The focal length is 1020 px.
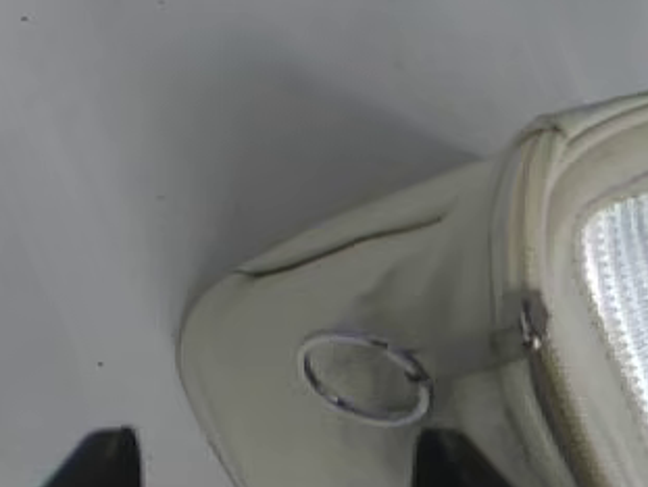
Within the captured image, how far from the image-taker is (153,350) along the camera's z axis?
297 millimetres

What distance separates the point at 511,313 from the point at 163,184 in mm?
153

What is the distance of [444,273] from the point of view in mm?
204

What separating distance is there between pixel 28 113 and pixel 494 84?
0.193 m

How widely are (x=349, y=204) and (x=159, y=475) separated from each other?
0.379ft

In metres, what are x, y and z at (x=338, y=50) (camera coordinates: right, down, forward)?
(0.005, -0.069, 0.367)

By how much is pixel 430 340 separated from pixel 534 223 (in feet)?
0.100

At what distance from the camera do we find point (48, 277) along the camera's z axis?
284 mm

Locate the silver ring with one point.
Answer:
[363, 379]

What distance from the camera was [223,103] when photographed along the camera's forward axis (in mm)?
333

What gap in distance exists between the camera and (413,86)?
0.383 meters

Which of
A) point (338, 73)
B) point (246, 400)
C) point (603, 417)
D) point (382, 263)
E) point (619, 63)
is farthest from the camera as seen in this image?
point (619, 63)

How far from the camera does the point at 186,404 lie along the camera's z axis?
0.300 m

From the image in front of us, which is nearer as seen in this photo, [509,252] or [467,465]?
[467,465]

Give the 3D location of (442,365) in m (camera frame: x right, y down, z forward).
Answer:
(0.023, 0.023, 0.200)

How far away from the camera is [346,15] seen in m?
0.373

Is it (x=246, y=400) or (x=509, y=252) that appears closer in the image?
(x=509, y=252)

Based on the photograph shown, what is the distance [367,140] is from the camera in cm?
36.4
